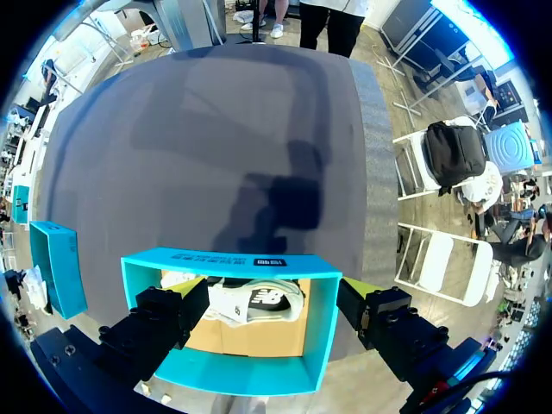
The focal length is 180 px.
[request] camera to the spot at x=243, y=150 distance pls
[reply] around 389 mm
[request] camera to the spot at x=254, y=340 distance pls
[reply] around 365 mm
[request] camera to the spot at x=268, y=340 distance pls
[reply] around 368 mm
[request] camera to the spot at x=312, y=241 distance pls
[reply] around 392 mm
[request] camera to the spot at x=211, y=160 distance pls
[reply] around 383 mm
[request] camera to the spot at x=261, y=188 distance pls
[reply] around 389 mm
